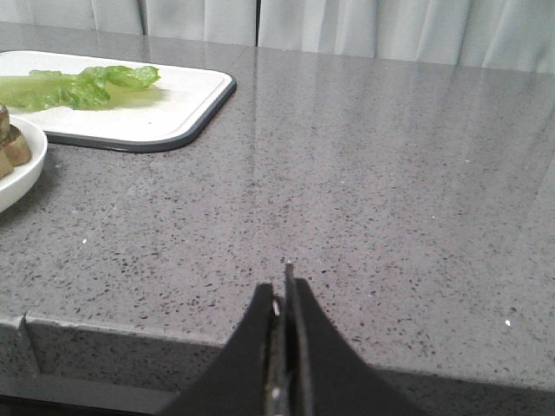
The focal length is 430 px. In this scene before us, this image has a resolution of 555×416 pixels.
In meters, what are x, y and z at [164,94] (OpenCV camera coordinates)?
(-0.117, -0.109, 0.452)

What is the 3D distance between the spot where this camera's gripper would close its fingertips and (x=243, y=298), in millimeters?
98

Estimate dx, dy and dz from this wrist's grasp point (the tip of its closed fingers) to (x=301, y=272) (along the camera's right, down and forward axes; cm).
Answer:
(1.1, 0.8, 11.5)

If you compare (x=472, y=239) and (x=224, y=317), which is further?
(x=472, y=239)

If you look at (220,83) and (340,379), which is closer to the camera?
(340,379)

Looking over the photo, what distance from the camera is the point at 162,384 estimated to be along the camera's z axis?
0.20 metres

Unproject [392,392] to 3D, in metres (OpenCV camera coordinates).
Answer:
(0.018, 0.030, 0.066)

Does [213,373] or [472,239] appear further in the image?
[472,239]

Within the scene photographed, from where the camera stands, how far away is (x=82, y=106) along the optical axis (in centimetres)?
40.2

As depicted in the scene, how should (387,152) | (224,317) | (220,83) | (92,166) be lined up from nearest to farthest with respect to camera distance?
(224,317) → (92,166) → (387,152) → (220,83)

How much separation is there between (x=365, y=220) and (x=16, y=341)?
20.3 cm

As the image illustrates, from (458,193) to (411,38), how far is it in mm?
470

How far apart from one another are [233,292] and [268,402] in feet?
0.50

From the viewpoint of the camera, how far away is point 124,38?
700 millimetres

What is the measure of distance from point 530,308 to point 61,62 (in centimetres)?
54.9

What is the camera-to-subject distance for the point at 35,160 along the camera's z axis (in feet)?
0.96

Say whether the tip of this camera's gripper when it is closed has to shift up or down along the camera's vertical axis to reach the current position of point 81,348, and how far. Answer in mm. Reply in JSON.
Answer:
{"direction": "down", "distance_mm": 36}

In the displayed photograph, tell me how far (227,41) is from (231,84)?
0.901ft

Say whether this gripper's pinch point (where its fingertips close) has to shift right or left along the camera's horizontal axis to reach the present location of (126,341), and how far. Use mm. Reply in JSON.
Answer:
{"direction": "left", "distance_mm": 68}

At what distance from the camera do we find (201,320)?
19.7 cm

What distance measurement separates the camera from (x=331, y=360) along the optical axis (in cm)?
7.6

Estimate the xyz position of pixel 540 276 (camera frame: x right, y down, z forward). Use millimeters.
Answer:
(151, 45, 244)

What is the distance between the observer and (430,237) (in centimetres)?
27.0

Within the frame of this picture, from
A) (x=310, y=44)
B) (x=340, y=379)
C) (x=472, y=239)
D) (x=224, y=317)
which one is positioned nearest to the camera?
(x=340, y=379)

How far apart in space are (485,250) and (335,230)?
0.09 m

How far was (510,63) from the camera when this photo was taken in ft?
2.32

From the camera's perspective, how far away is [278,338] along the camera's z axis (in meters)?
0.09
